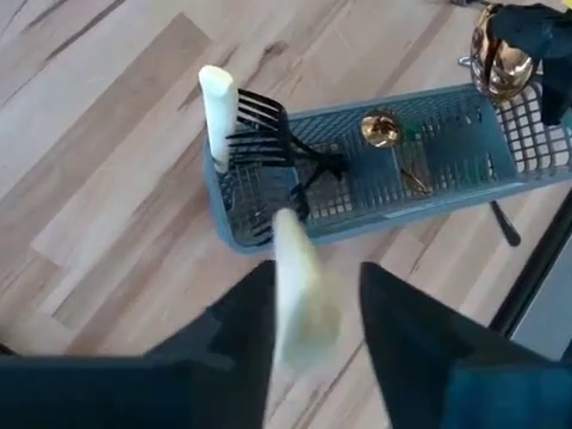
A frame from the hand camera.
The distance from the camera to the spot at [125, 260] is 37.8cm.
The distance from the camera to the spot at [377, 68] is 46.5cm.
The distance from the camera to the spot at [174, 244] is 39.3cm.
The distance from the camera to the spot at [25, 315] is 34.9cm.
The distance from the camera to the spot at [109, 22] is 37.7cm.
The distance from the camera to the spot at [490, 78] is 30.7cm.
